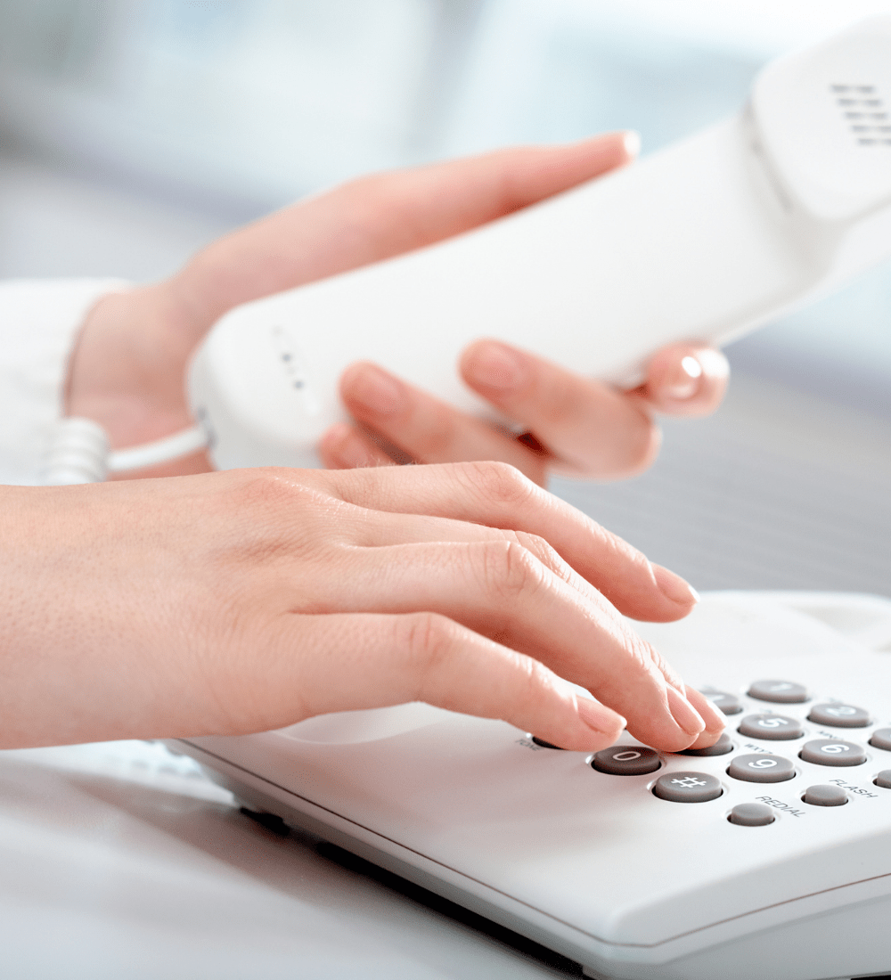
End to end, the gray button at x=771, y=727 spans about 14 mm.
